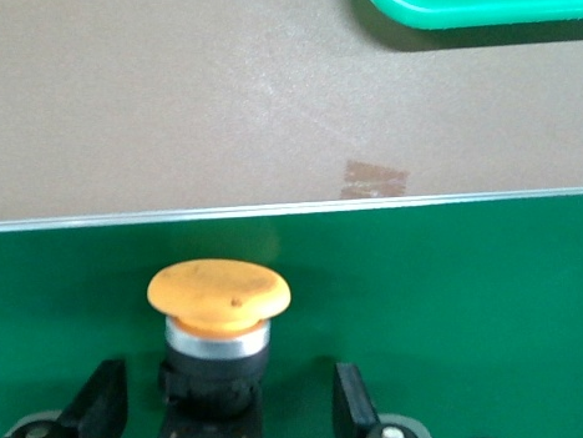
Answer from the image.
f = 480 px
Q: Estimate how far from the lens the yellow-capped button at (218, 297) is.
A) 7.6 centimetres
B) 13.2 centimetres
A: B)
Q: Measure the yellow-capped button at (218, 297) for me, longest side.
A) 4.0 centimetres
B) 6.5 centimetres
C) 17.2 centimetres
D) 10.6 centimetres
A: A)
